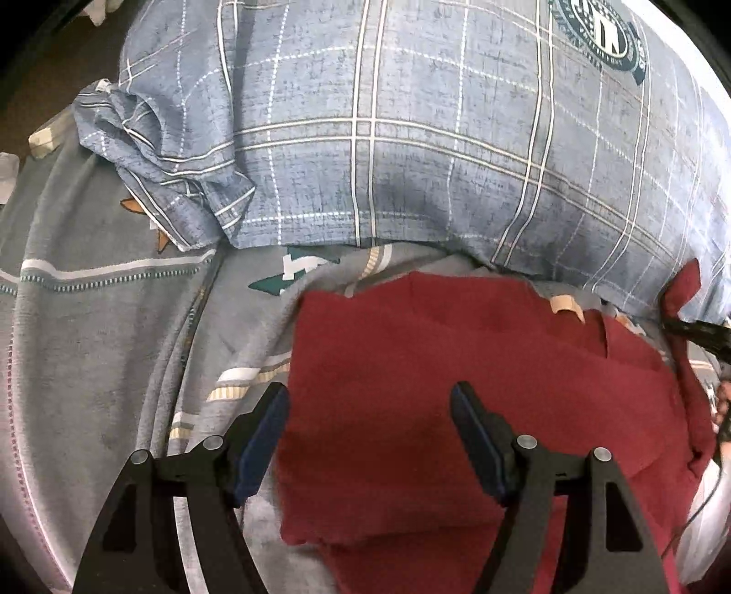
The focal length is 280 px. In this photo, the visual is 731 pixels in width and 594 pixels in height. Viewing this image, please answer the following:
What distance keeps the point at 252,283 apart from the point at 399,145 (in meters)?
0.199

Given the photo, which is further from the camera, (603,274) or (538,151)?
(603,274)

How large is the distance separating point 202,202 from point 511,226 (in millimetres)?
345

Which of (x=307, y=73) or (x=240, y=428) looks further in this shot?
(x=307, y=73)

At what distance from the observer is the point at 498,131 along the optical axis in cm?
22.1

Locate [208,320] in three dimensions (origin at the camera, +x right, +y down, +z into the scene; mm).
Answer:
(-146, 11, 234)

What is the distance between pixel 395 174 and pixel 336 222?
83mm

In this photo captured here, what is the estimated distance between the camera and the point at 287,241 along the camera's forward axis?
30.9 centimetres

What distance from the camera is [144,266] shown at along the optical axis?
0.195 m

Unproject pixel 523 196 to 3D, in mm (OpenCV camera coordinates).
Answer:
(168, -121, 255)

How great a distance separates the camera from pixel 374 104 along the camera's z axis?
0.713 ft

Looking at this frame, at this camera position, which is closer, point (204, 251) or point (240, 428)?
point (240, 428)

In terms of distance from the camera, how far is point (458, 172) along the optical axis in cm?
25.0

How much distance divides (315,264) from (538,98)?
0.985ft

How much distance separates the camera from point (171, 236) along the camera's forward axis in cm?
22.5

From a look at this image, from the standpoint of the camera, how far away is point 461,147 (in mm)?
235

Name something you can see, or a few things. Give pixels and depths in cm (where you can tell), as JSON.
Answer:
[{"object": "small tan label", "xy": [566, 305]}, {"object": "grey bedsheet", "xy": [101, 365]}, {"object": "blue checked pillow", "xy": [410, 137], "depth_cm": 23.3}, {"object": "red garment", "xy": [426, 362]}]

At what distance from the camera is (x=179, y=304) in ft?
0.720
